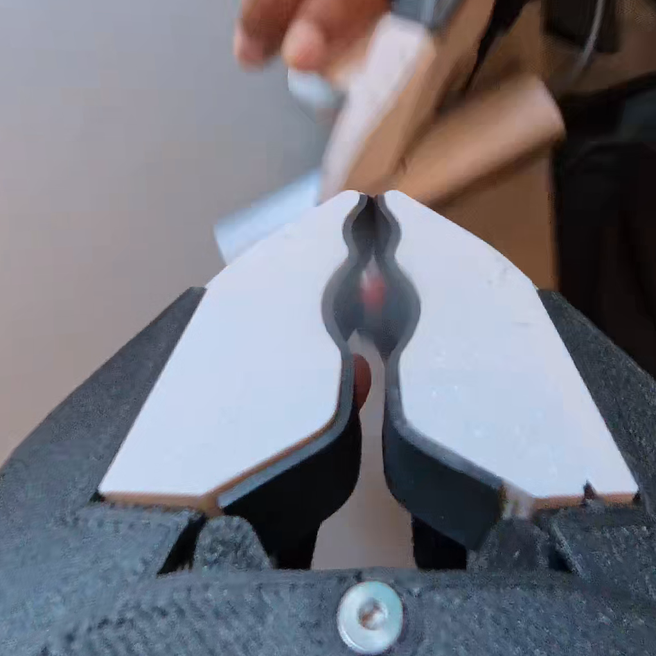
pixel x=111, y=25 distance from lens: 22.9 centimeters.
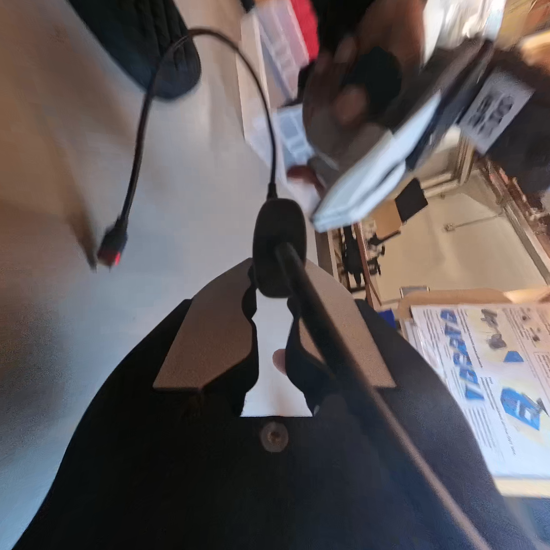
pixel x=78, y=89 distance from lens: 14.3 centimeters.
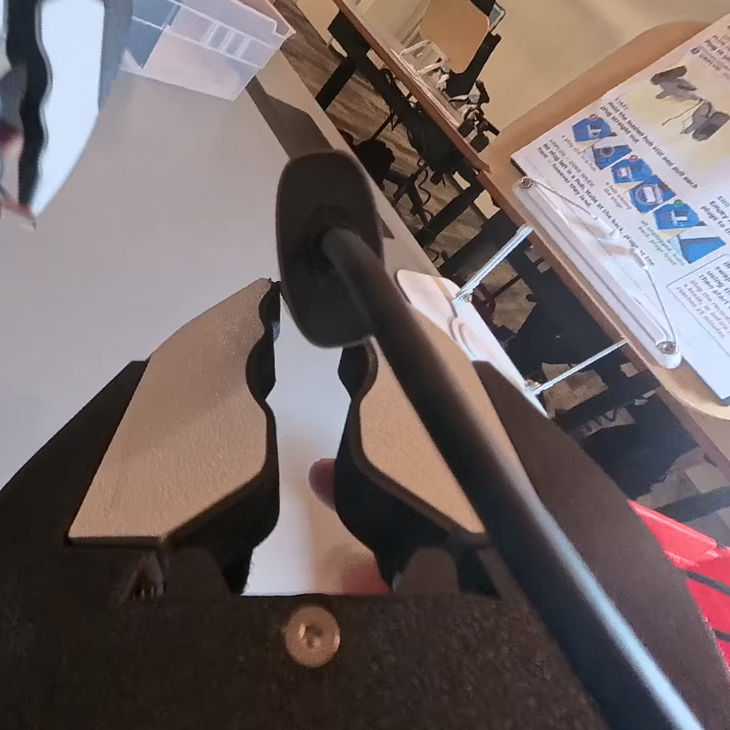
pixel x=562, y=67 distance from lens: 408.3 centimeters.
